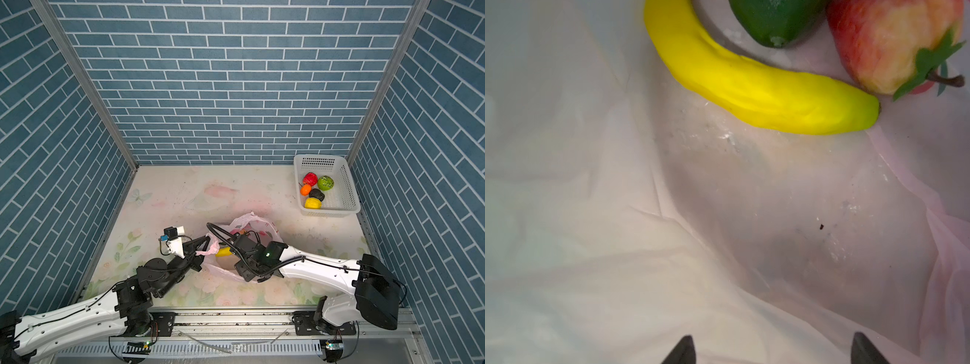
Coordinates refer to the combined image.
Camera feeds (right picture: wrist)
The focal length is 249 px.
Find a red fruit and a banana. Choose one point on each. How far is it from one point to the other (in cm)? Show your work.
Red fruit: at (896, 31), depth ≈ 12.7 cm
Banana: at (754, 88), depth ≈ 15.1 cm
Difference across the image ≈ 7.6 cm
Depth difference = 15.1 - 12.7 = 2.4 cm
Straight-line distance = sqrt(difference across the image^2 + depth difference^2) = sqrt(7.6^2 + 2.4^2) = 8.0 cm
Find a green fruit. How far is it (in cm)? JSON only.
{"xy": [774, 4], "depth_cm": 13.5}
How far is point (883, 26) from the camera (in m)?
0.129
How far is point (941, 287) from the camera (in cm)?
16.6
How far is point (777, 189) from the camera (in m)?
0.168
